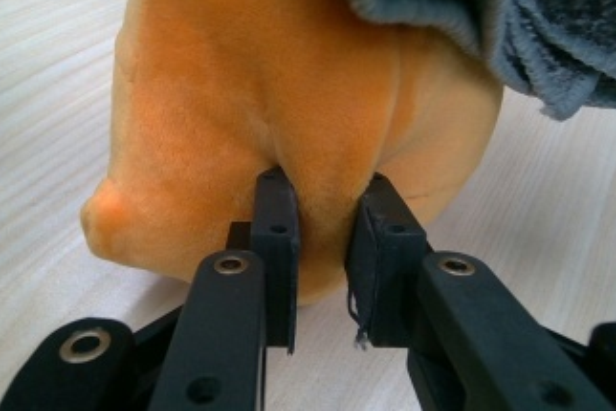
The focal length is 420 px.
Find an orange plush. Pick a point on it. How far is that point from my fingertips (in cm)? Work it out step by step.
Where the fingertips would meet: at (318, 209), depth ≈ 11.4 cm
Orange plush: at (264, 83), depth ≈ 10.5 cm
Ahead = object depth - fingertip depth = 10.5 - 11.4 = -0.9 cm
Right of the fingertips ≈ -1.4 cm
Down from the fingertips ≈ -3.2 cm
Total distance = √(ahead² + right² + down²) = √((-0.9)² + (-1.4)² + (-3.2)²) = 3.6 cm
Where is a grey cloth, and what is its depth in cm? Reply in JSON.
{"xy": [569, 18], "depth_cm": 10.6}
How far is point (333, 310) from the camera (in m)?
0.152
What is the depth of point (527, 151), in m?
0.216
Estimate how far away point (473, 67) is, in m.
0.098
